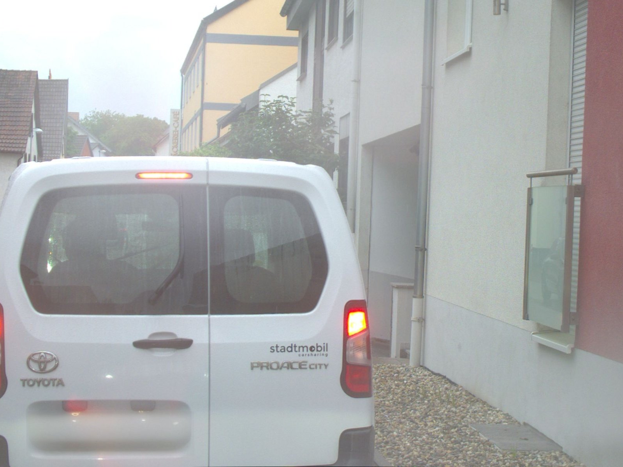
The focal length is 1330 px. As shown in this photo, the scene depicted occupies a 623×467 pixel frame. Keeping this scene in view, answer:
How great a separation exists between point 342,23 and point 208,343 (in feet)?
65.6

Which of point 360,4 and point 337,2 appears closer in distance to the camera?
point 360,4

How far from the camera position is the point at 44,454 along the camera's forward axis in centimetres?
527

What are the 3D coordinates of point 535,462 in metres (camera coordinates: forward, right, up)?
(8.51, 1.43, -1.45)

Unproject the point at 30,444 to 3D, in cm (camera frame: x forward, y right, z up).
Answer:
(540, -114, -85)

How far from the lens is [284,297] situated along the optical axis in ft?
18.2

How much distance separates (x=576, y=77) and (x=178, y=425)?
197 inches

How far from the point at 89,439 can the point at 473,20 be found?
8.71 m

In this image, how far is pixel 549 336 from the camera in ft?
30.8

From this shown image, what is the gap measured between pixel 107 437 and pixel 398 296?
14336 mm

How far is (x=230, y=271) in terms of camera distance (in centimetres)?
554

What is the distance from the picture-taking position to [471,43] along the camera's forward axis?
1321 cm

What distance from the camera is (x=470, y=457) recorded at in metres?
8.73

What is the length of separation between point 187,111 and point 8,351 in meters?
68.4

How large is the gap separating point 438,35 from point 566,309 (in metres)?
5.24

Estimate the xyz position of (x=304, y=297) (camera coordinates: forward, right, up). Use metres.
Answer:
(5.56, -0.03, -0.27)

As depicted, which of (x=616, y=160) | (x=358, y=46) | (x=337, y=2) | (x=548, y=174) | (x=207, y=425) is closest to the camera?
(x=207, y=425)

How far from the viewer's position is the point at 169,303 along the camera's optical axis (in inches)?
217

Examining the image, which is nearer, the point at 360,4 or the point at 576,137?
the point at 576,137

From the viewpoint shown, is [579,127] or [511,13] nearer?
[579,127]

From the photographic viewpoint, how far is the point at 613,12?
813cm

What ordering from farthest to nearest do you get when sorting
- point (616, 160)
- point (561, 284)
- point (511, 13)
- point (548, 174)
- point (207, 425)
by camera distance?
1. point (511, 13)
2. point (548, 174)
3. point (561, 284)
4. point (616, 160)
5. point (207, 425)

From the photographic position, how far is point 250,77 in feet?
178
